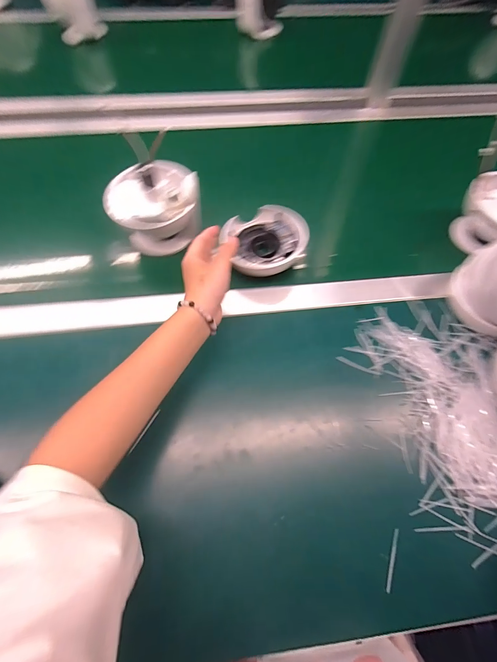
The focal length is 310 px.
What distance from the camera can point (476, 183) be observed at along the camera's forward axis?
0.457 metres

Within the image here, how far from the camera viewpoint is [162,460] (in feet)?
1.106

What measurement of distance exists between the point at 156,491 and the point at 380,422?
0.863 feet

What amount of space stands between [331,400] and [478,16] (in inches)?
54.44

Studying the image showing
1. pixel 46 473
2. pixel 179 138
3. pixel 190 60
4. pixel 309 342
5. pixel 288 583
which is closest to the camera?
pixel 46 473

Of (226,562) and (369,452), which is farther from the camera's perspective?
(369,452)

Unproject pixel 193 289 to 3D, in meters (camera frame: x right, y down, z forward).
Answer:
(-0.057, -0.043, 0.320)

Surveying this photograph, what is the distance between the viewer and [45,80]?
1.075m

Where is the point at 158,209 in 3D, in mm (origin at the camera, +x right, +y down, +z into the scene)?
(-127, -172, 440)

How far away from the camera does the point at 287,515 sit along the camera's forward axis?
323mm

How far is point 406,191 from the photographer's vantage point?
84.6cm

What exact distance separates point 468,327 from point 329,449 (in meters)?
0.258

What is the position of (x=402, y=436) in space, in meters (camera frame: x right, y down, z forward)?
(0.179, 0.123, 0.360)

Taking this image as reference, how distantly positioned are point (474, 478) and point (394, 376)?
5.19 inches

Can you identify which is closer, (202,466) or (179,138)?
(202,466)

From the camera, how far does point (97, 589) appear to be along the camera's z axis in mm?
171

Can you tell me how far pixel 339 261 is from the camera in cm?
105.0

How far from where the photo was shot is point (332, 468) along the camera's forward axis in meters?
0.345

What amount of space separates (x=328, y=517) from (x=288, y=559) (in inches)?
2.23

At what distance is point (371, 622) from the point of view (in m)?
0.283

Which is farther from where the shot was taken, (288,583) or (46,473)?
(288,583)

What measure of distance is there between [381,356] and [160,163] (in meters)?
0.408

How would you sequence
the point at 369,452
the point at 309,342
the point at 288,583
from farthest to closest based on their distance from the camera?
the point at 309,342 → the point at 369,452 → the point at 288,583
